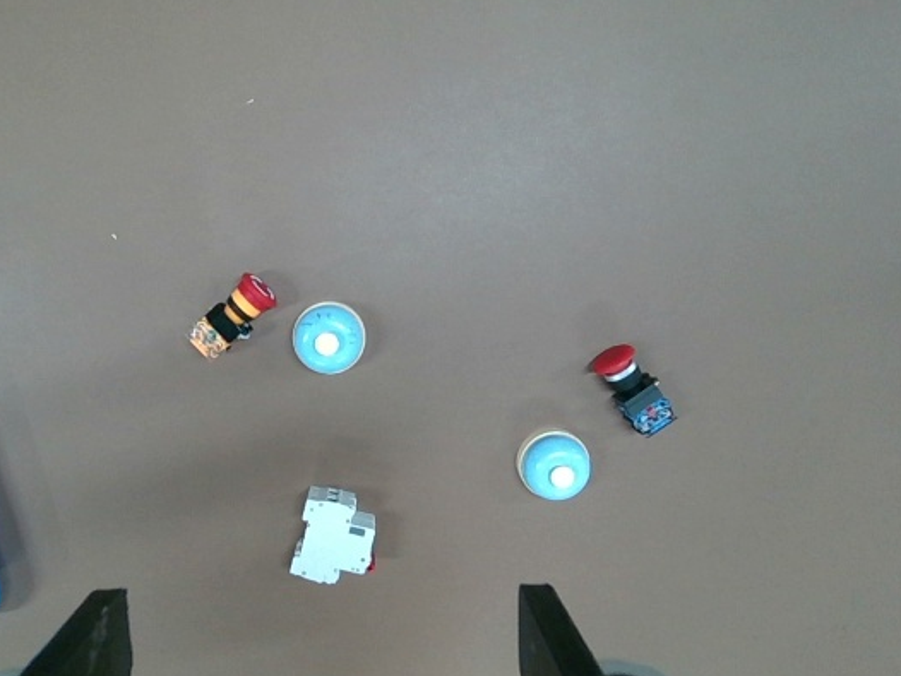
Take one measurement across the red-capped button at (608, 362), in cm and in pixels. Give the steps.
Physical span ≈ 3.8 cm
Edge pixels: (593, 370), (635, 350)
Apparent span = √((635 − 593)² + (370 − 350)²) = 47 px
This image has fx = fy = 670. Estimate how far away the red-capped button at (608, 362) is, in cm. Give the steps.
Distance = focal length × physical span ÷ apparent span = 670 × 3.8 ÷ 47 = 54.2 cm
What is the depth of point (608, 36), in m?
0.546
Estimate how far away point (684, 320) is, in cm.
58.4
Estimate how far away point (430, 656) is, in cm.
64.3
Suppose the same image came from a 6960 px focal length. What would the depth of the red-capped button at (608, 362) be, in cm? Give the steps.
Distance = focal length × physical span ÷ apparent span = 6960 × 3.8 ÷ 47 = 562.7 cm
